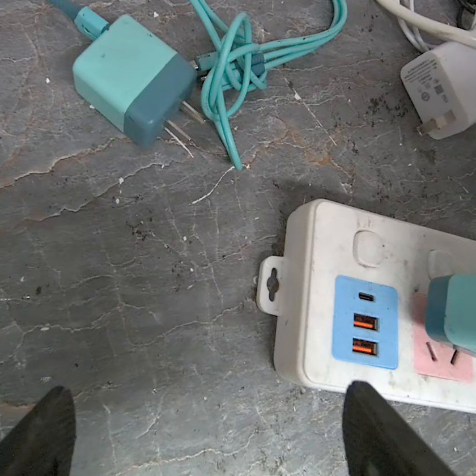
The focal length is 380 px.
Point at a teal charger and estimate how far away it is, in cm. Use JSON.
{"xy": [134, 79], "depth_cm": 17.4}
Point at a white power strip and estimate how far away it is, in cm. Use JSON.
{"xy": [360, 263], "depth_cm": 17.7}
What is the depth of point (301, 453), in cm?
17.9
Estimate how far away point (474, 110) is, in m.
0.226
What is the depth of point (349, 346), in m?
0.166
